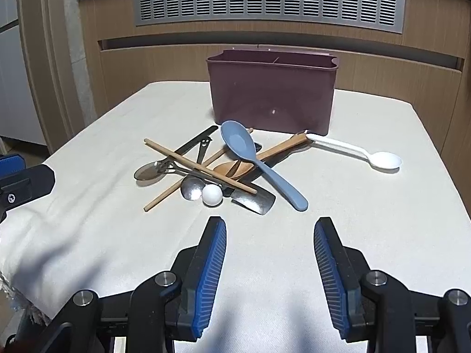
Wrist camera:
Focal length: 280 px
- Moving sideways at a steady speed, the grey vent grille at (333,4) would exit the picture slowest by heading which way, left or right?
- left
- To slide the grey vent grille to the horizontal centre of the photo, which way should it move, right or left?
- left
